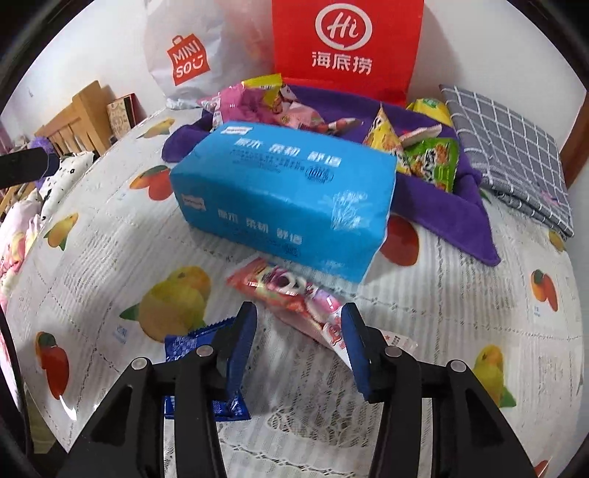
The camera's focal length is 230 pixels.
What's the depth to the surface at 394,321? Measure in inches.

5.5

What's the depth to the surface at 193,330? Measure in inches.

5.2

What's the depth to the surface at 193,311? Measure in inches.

5.5

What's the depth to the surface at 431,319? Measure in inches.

5.5

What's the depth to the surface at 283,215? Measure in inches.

5.1

